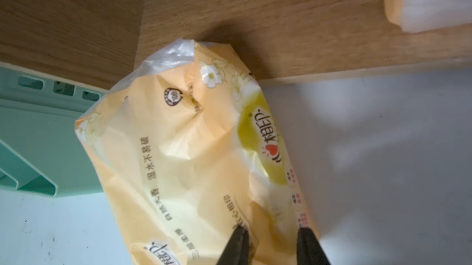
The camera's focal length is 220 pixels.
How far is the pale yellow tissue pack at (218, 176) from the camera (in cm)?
10.9
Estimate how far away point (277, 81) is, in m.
0.14
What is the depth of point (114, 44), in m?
0.18
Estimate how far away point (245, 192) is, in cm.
9.6
